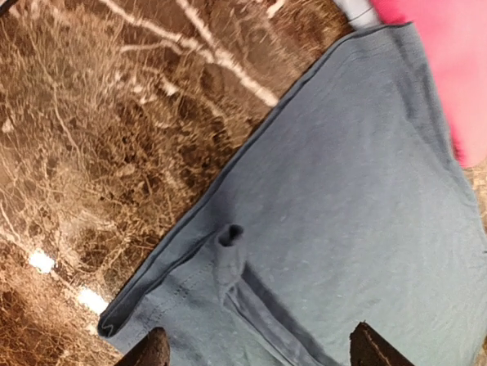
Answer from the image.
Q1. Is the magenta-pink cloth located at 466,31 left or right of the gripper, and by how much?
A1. right: 17.9 centimetres

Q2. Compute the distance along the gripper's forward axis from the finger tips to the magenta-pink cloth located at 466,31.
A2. roughly 14.5 centimetres

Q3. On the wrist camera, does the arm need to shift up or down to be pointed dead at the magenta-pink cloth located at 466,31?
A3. up

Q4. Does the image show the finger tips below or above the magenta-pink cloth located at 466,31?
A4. below

